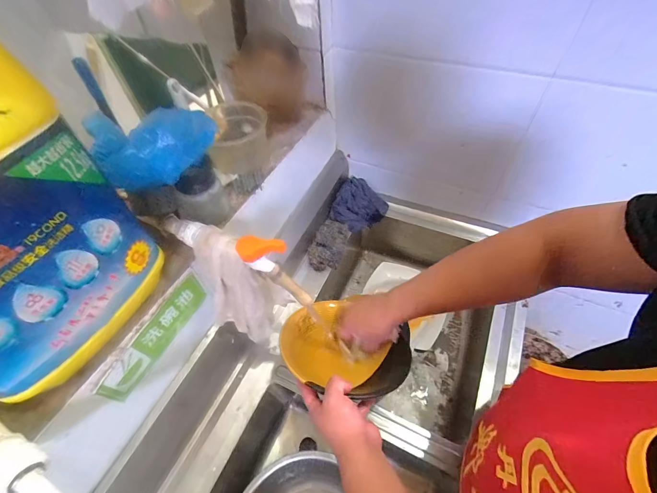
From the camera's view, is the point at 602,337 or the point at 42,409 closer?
the point at 42,409

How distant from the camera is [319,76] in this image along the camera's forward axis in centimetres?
68.5

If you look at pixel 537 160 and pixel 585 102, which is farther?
pixel 537 160

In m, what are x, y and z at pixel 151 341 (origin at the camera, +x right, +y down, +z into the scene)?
(-0.274, 0.146, 0.470)

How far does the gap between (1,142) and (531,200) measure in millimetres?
912

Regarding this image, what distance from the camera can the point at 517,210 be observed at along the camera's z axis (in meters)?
0.781

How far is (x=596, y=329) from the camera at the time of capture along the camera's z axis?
1.025 meters

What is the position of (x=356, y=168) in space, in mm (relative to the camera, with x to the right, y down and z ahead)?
(85, -236, 924)

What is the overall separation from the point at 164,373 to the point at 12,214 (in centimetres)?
37.2

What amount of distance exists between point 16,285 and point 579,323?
54.89 inches

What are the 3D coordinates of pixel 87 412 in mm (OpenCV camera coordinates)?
(-325, 224, 411)

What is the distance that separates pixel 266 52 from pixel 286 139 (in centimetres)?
17.4

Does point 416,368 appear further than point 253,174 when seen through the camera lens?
Yes

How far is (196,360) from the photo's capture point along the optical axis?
0.585 m

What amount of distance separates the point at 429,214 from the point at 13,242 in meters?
0.862

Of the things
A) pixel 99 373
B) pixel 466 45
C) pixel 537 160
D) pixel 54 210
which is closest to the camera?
pixel 54 210

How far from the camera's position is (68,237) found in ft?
1.013

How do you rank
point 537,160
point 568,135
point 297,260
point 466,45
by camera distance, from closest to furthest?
1. point 466,45
2. point 568,135
3. point 537,160
4. point 297,260

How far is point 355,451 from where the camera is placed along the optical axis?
14.27 inches

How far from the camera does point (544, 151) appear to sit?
2.145ft

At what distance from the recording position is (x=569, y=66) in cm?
50.1

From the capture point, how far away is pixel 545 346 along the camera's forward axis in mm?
1081

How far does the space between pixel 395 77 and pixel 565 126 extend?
0.364 metres
